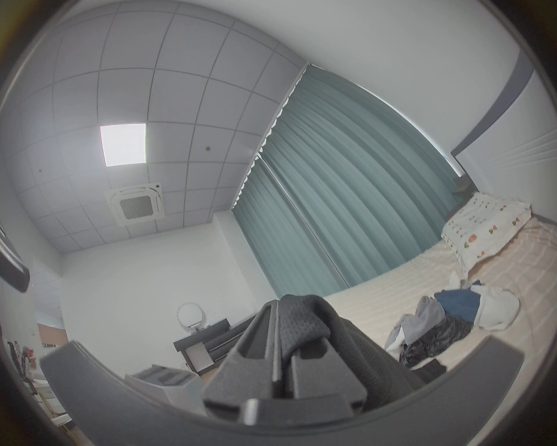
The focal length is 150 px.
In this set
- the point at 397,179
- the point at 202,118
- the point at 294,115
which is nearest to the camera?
the point at 397,179

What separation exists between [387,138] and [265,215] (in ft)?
7.093

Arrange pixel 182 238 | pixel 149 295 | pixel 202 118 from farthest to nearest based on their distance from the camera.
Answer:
pixel 182 238, pixel 149 295, pixel 202 118

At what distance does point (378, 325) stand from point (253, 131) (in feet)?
8.810

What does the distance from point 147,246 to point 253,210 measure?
7.878ft

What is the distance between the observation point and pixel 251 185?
291.5cm

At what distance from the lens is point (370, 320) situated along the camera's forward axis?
66.6 centimetres

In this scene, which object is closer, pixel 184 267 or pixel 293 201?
pixel 293 201

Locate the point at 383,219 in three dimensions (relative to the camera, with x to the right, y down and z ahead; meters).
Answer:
(1.107, -0.045, 1.373)

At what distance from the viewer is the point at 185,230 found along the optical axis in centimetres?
316.1

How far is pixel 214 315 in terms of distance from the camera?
2.484 m

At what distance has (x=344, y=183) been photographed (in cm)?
161.5

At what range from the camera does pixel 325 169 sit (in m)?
1.745

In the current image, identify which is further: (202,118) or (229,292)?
(229,292)

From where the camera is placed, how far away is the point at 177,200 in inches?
96.44

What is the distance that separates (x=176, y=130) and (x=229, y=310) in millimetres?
3146

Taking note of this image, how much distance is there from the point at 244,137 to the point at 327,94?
4.515 ft

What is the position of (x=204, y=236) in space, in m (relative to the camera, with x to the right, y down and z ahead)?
(-1.723, 0.298, 3.305)

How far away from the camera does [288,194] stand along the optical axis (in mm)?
2244

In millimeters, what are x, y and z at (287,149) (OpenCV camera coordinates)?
(148, -1095, 2093)

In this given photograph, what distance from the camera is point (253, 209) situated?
2987 millimetres

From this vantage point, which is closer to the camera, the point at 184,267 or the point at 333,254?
the point at 333,254

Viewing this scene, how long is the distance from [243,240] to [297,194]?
1.800 metres
